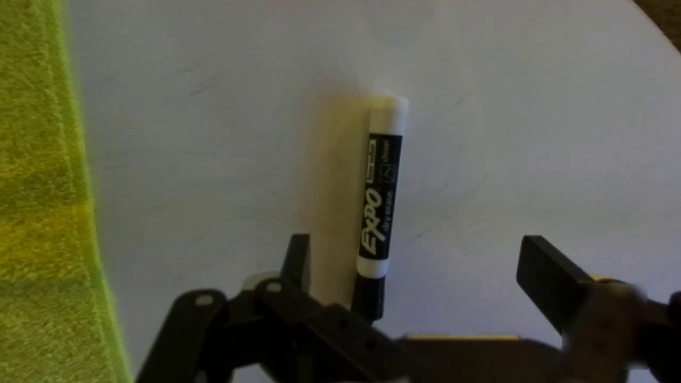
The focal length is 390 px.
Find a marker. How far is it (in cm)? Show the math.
Pixel: (389, 107)
Edge pixels: (362, 206), (394, 210)
Size in the image = sqrt((394 - 362)^2 + (210 - 206)^2) = 32 px
True size ≈ 1.7 cm
Depth = focal length * true size / size in the image = 390 * 1.7 / 32 = 20.7 cm
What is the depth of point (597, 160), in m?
0.238
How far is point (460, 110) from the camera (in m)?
0.213
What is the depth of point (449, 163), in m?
0.218
